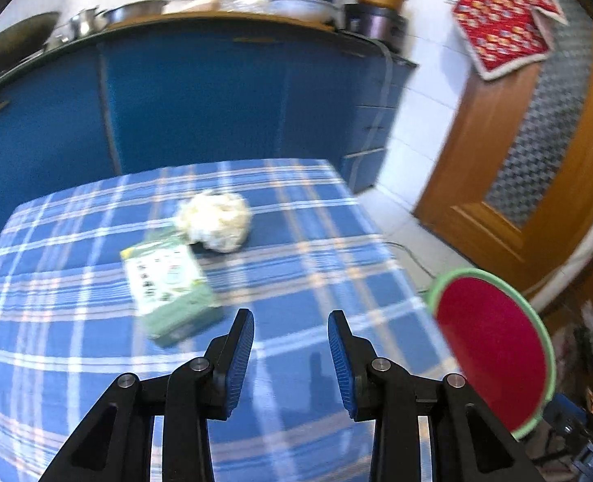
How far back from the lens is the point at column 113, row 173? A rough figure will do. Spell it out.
Forty-four centimetres.
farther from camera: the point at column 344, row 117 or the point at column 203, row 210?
The point at column 344, row 117.
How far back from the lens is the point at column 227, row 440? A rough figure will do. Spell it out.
Twelve centimetres.
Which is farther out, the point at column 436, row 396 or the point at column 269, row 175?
The point at column 269, row 175.
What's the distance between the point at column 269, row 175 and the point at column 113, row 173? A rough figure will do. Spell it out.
Thirty-nine centimetres.
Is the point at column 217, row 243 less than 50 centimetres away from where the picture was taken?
Yes.
